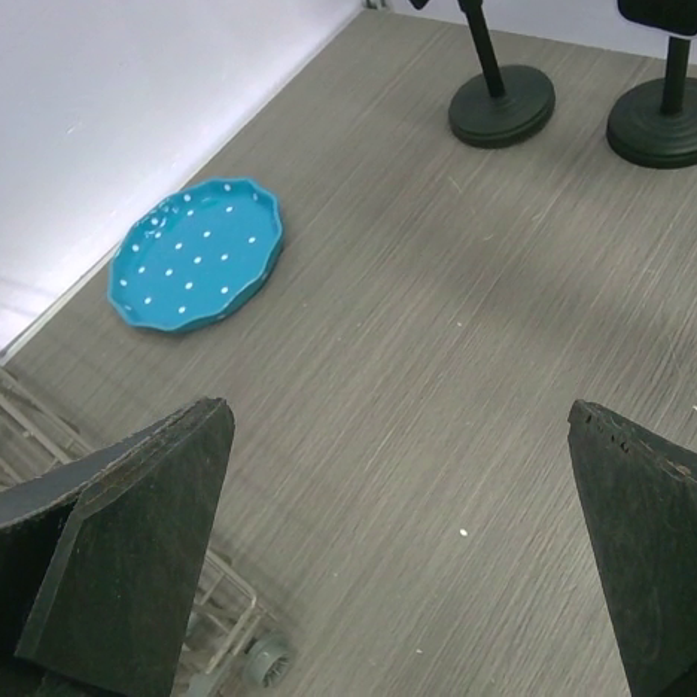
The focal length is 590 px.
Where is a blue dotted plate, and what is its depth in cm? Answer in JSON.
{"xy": [200, 253], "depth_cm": 61.2}
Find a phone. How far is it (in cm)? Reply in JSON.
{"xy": [676, 8], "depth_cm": 42.8}
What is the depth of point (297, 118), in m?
0.711
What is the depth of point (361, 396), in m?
0.484
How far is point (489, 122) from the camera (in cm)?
59.8
